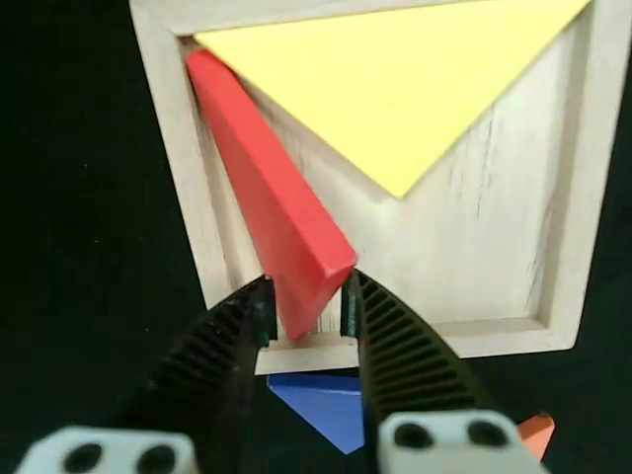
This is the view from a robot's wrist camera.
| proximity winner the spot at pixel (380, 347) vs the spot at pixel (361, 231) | The spot at pixel (380, 347). |
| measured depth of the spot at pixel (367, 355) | 9.7 cm. |
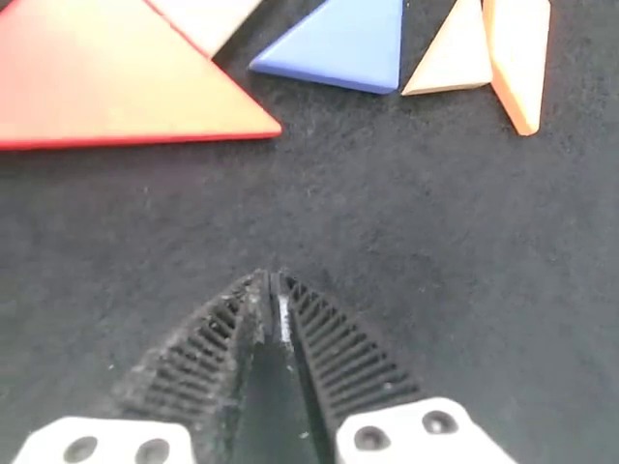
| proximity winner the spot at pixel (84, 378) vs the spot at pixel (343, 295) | The spot at pixel (84, 378). |
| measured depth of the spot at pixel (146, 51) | 11.2 cm. |
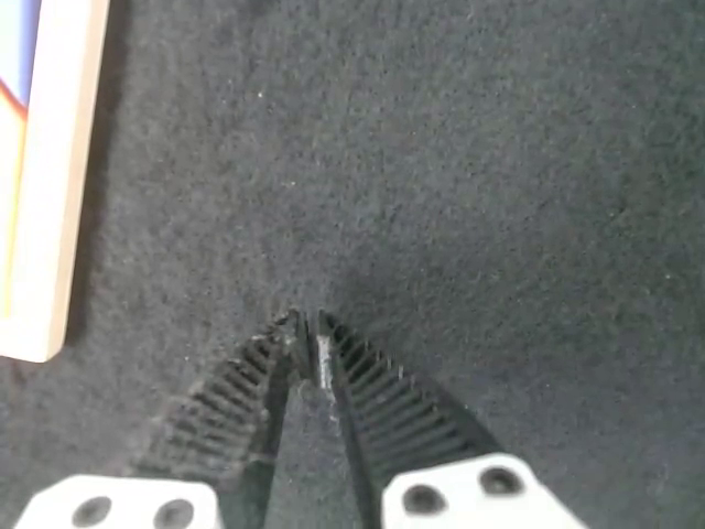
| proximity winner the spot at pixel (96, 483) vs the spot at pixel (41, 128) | The spot at pixel (96, 483). |
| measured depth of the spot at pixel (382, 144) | 12.3 cm. |
